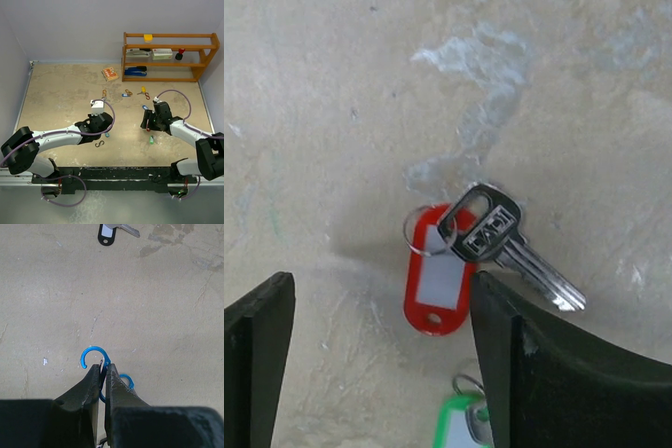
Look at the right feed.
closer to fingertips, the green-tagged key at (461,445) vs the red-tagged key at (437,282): The red-tagged key
